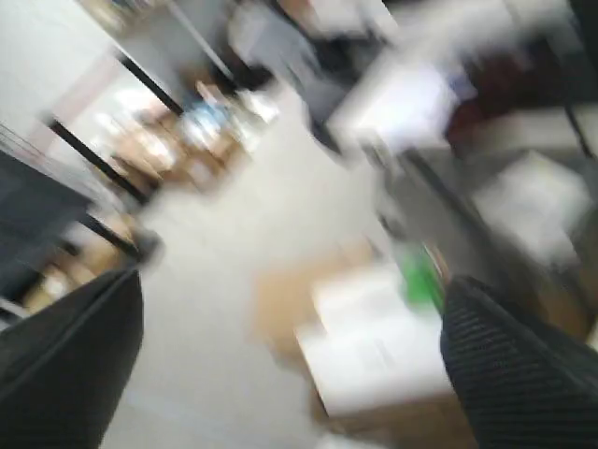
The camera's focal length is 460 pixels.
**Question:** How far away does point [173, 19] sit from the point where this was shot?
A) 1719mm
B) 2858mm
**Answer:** B) 2858mm

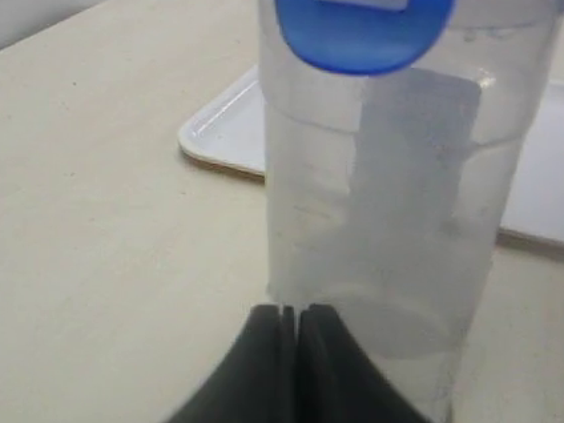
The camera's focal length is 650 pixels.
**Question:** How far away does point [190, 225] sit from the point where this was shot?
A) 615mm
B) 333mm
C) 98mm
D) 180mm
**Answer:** B) 333mm

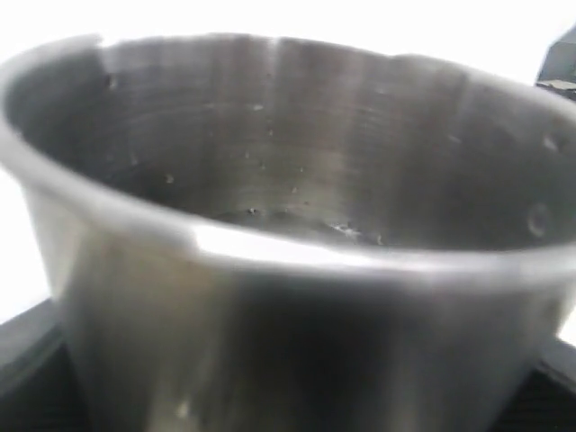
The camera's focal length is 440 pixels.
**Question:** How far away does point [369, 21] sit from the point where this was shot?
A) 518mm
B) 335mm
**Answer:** A) 518mm

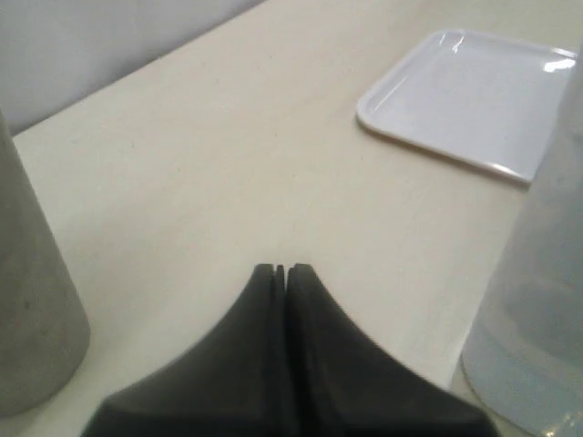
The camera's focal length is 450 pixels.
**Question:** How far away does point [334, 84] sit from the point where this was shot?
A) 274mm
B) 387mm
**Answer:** B) 387mm

